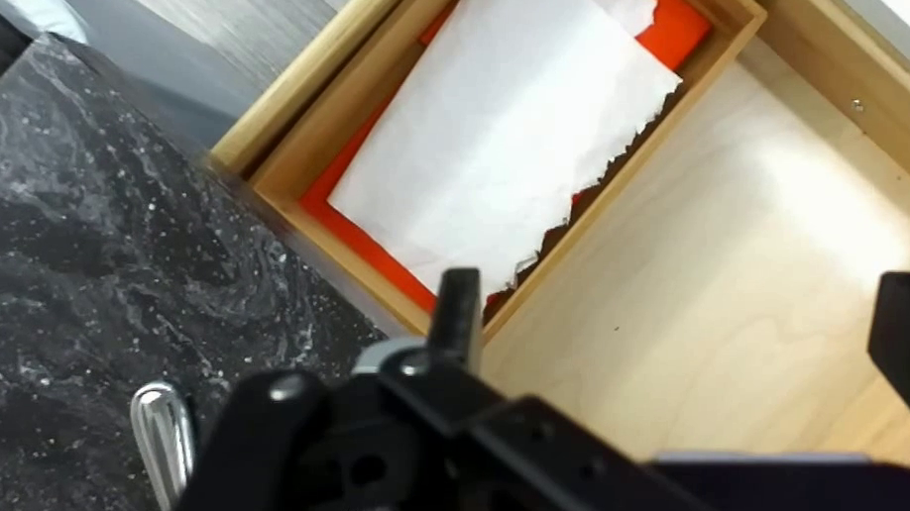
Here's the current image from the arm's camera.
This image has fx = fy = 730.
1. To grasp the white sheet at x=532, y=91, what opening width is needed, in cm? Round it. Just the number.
12
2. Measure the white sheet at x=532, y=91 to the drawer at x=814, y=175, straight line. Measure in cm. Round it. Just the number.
18
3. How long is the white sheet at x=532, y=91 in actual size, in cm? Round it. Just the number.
19
